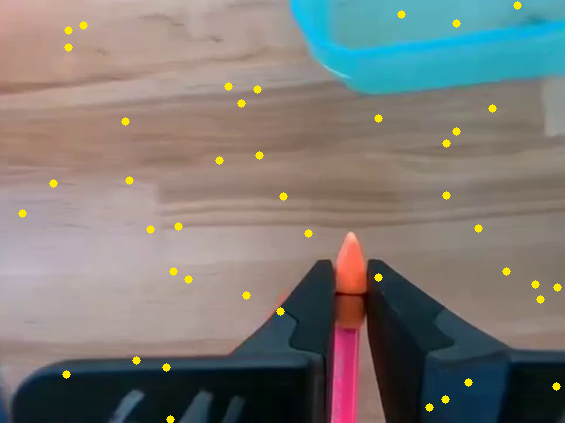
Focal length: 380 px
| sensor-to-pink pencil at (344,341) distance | 102 millimeters |
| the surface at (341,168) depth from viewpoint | 162 millimeters |
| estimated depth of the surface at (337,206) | 163 millimeters |
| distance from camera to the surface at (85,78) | 187 millimeters |
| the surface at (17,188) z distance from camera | 196 millimeters |
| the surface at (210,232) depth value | 176 millimeters |
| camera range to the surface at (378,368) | 90 millimeters |
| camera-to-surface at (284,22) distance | 166 millimeters |
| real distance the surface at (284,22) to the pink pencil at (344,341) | 135 millimeters |
